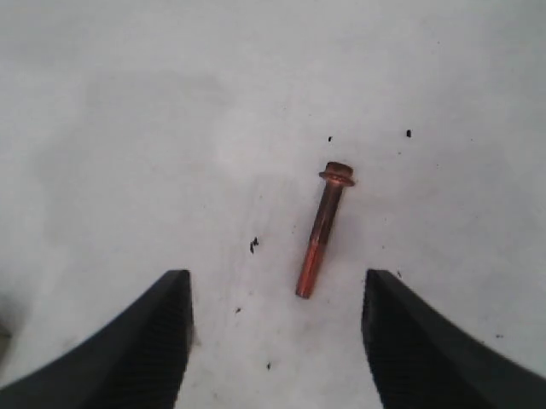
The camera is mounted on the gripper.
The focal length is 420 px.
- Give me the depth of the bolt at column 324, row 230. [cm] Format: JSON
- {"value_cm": 22.7}
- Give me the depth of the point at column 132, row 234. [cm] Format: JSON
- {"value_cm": 25.1}
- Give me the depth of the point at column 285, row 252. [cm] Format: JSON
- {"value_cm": 23.7}
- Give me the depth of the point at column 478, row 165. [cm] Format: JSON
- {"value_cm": 23.1}
